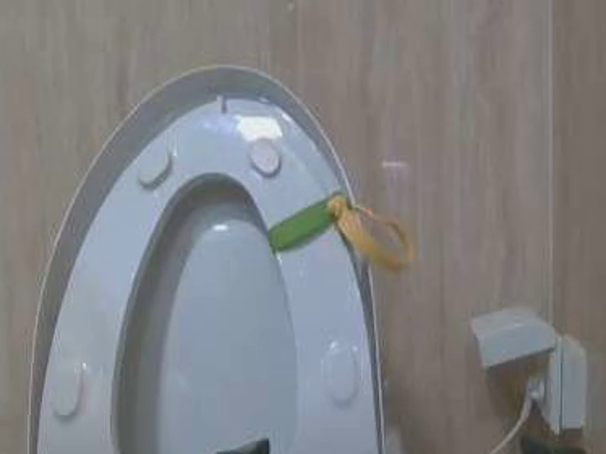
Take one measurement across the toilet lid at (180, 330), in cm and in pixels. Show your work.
True size ≈ 38.9 cm
Opposite edges: (36, 335), (374, 324)
Size in pixels = √((374 − 36)² + (335 − 324)²) = 338 px
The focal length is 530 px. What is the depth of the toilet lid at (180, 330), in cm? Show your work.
Depth = focal length × true size ÷ size in pixels = 530 × 38.9 ÷ 338 = 61.0 cm
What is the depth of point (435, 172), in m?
0.901
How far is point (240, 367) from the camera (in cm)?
63.8
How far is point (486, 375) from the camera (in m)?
0.901
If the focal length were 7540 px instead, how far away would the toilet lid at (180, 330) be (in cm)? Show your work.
Depth = focal length × true size ÷ size in pixels = 7540 × 38.9 ÷ 338 = 867.8 cm
